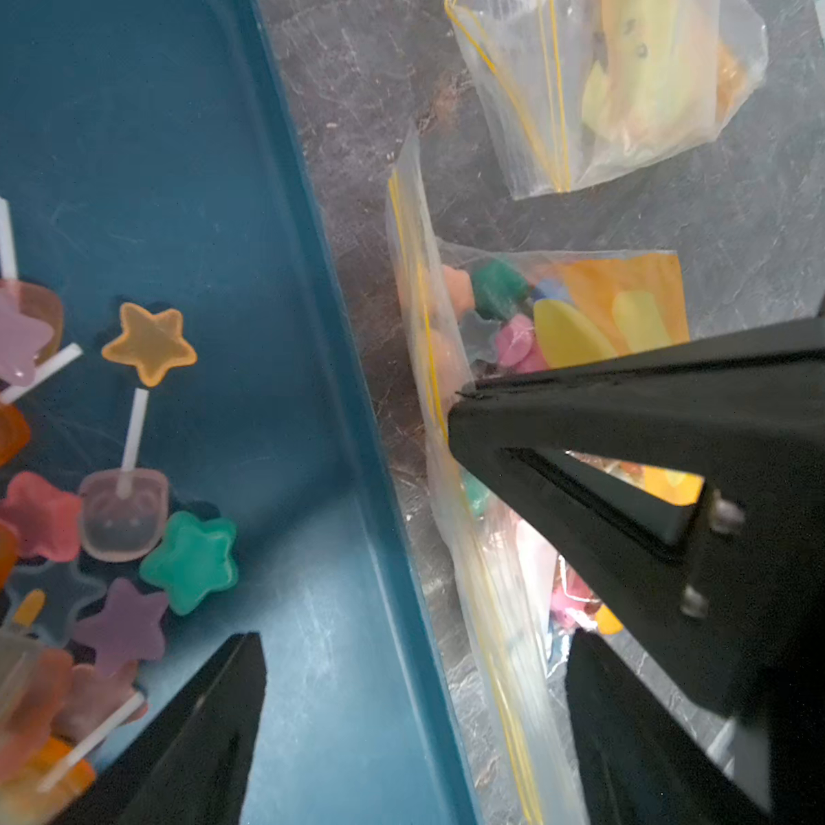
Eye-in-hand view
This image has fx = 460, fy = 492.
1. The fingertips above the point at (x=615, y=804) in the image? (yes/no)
yes
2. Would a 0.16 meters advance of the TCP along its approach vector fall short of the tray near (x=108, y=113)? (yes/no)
no
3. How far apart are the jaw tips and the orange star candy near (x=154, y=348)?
0.110 meters
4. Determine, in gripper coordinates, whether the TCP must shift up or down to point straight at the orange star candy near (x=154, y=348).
up
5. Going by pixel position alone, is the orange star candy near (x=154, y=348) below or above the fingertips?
above
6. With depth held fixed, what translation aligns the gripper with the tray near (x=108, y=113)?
left by 0.093 meters; up by 0.097 meters
